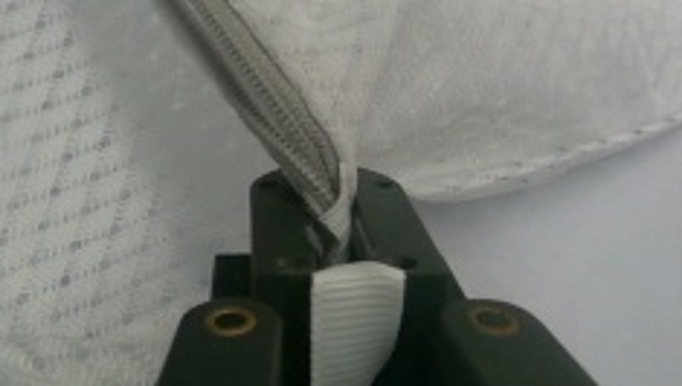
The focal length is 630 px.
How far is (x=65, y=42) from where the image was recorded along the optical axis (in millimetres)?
127

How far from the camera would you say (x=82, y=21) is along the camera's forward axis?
0.126 meters

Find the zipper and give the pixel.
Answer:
(204, 24)

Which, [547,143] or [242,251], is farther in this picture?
[547,143]

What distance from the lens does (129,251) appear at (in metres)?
0.120

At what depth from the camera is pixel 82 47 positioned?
0.416 ft

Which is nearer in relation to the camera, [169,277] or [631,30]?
[169,277]

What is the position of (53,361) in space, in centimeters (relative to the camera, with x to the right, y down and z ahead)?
(-5.1, 3.0, 10.6)

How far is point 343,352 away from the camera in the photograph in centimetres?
7.8

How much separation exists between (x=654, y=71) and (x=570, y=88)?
2.7 cm

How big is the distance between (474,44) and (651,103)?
2.02 inches

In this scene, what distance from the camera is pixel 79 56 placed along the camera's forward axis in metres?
0.127

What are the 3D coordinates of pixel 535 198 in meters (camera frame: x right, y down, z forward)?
(0.047, 0.001, 0.162)

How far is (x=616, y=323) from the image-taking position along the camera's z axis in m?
0.154

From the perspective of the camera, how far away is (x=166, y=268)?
0.121m

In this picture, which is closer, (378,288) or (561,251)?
(378,288)

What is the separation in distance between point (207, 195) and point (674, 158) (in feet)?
0.405

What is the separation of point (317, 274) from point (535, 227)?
98 mm
